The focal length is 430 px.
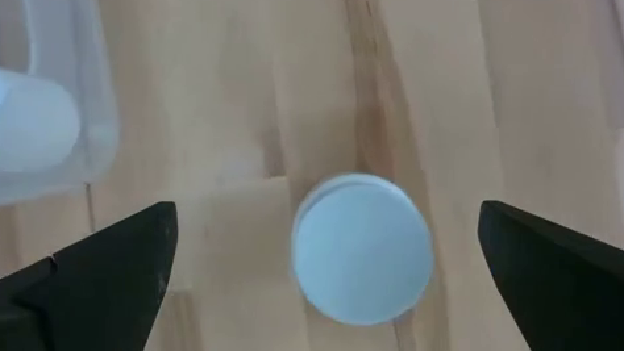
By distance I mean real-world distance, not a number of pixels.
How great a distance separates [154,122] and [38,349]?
13.6cm

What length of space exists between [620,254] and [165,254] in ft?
0.297

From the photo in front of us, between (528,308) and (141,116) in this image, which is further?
(141,116)

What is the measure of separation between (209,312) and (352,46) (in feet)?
0.416

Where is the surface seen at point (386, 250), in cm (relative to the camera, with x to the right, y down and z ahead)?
(1.8, 1.8, 10.8)

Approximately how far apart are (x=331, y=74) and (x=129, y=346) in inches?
5.12

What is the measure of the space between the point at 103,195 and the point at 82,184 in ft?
0.035

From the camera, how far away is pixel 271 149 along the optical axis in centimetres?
18.0

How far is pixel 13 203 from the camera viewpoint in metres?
0.184

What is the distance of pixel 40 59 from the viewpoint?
18.3 centimetres

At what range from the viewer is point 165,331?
0.182 metres

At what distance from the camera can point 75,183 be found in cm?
18.3

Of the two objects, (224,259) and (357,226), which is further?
(224,259)

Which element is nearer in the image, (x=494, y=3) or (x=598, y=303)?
(x=598, y=303)

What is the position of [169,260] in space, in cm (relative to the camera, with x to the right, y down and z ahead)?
(-3.3, 2.0, 10.0)

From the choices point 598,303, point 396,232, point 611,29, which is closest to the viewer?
point 598,303

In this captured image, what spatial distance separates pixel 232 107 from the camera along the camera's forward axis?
181 millimetres

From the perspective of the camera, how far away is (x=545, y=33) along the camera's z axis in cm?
17.6

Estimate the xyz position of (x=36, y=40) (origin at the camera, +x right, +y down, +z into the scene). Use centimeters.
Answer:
(-12.3, -6.1, 18.3)

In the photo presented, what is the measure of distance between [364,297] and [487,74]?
0.116 m

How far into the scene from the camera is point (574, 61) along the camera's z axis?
17.6 cm

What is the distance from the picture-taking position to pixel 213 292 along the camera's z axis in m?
0.181

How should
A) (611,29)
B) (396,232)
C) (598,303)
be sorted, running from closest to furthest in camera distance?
1. (598,303)
2. (396,232)
3. (611,29)
